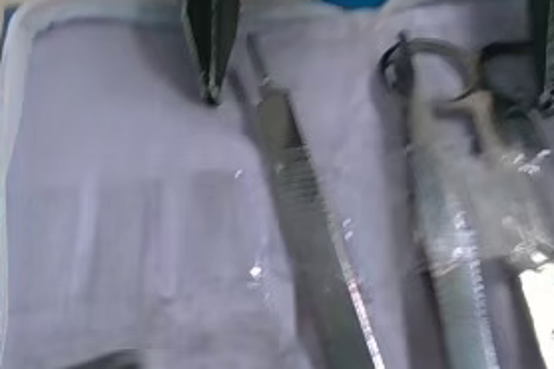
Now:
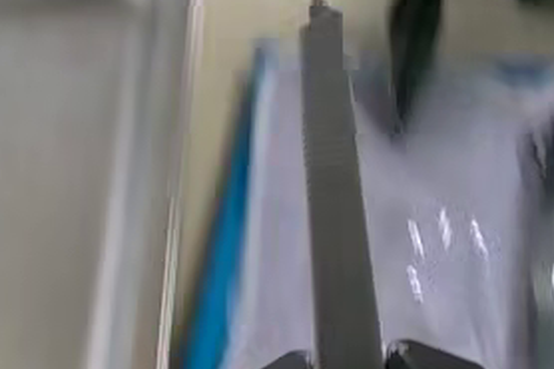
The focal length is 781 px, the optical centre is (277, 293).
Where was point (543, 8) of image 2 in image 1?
out of view
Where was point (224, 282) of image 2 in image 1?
out of view
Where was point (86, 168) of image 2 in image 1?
out of view
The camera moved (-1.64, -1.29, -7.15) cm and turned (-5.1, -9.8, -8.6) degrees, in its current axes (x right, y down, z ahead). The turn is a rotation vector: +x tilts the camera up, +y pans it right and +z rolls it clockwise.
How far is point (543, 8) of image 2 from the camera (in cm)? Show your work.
Match in image 1: out of view, so can't triangulate
Depth ≈ 26.8 cm
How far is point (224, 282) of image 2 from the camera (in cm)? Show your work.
Match in image 1: out of view, so can't triangulate
Depth ≈ 22.1 cm
